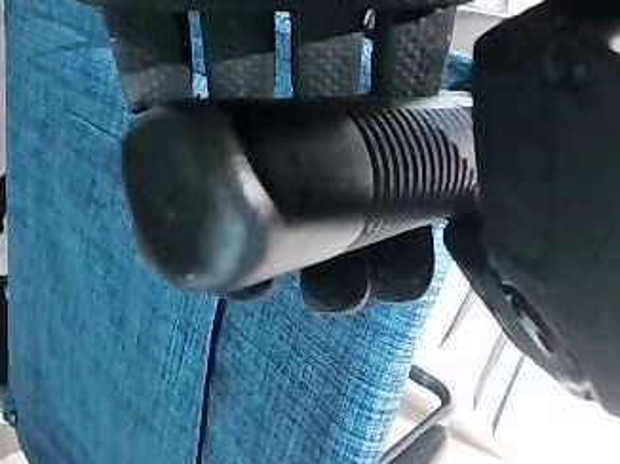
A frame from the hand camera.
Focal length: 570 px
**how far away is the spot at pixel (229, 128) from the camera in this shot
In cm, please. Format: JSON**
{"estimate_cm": 8.5}

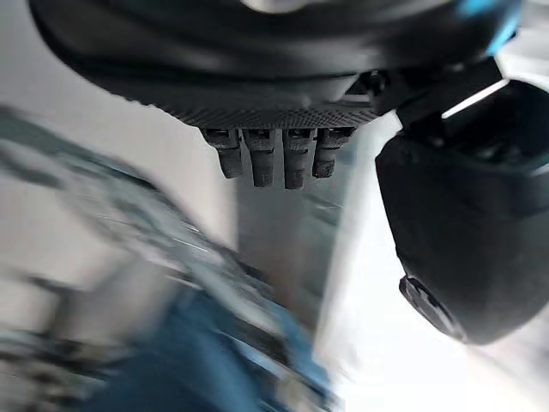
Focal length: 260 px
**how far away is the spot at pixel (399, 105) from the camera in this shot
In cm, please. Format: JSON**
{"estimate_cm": 6.0}

